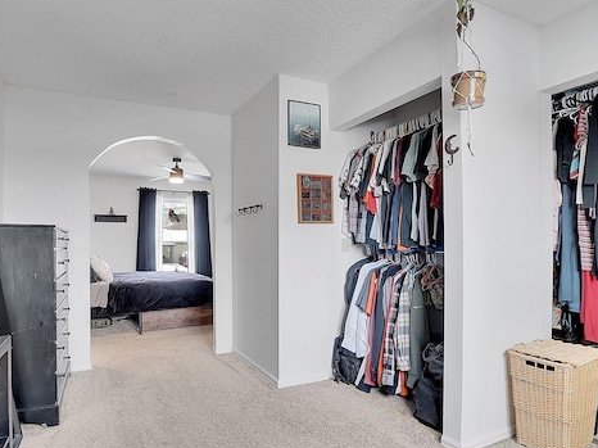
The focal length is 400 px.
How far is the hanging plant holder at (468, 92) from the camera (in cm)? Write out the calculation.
Opposite edges: (468, 70), (468, 110)
Real span ≈ 18.2 cm
Span in the image = 110 - 70 = 40 px
Distance from the camera = focal length · real span / span in the image = 400 · 18.2 / 40 = 182.0 cm
